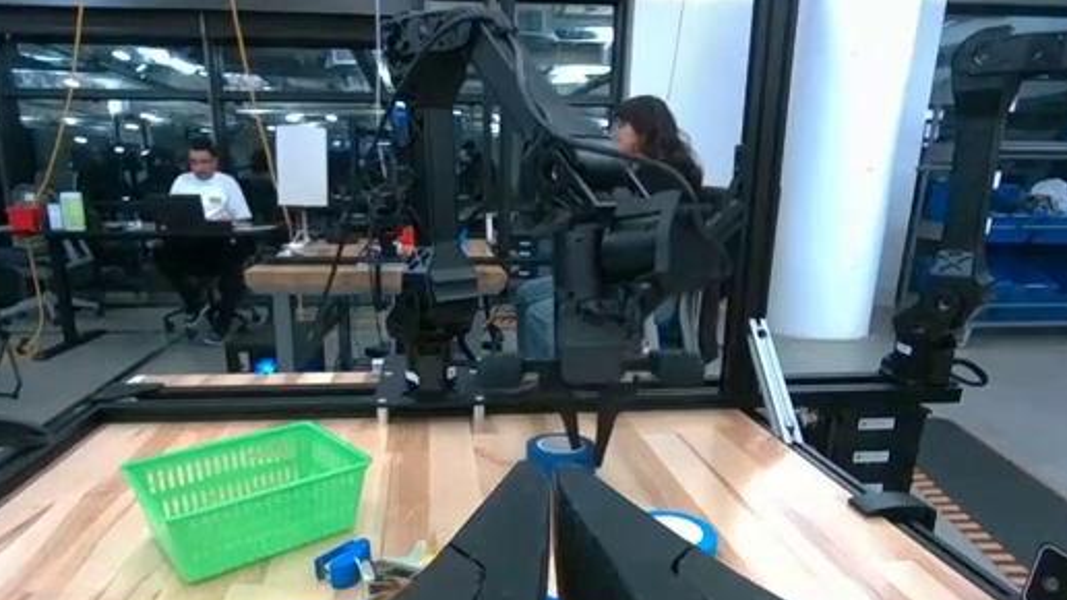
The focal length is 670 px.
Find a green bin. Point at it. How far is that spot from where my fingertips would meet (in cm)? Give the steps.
Where the fingertips would meet: pixel (552, 490), depth ≈ 11.0 cm
Green bin: pixel (245, 497), depth ≈ 43.9 cm
Ahead = object depth - fingertip depth = 43.9 - 11.0 = 32.9 cm
Right of the fingertips ≈ -17.1 cm
Down from the fingertips ≈ 6.3 cm
Total distance = sqrt(ahead^2 + right^2 + down^2) = sqrt(32.9^2 + (-17.1)^2 + 6.3^2) = 37.6 cm
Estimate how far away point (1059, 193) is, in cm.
448.1
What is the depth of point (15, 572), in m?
0.454
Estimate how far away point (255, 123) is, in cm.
454.7
